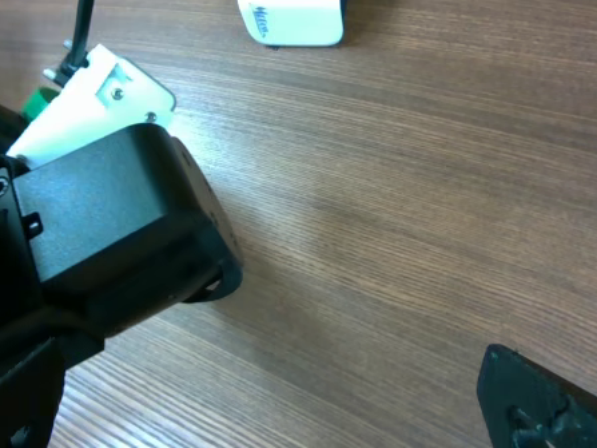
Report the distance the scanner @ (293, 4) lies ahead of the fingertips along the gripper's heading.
12.6 inches
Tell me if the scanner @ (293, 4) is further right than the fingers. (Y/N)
Y
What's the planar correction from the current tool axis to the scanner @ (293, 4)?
0.6 inches to the right, 2.9 inches up
